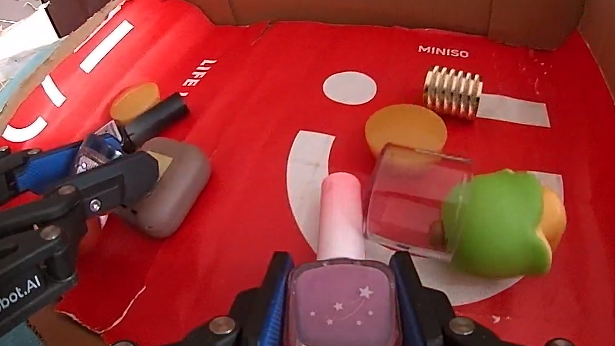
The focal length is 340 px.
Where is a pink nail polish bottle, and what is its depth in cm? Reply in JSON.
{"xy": [342, 310], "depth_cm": 9.5}
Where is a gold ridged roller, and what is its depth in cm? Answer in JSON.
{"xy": [453, 96], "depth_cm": 16.4}
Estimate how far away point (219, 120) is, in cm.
19.3
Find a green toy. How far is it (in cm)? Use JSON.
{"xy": [498, 223], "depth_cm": 9.8}
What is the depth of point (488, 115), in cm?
17.9
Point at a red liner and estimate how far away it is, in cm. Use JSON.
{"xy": [255, 76], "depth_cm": 21.7}
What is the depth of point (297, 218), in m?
0.147
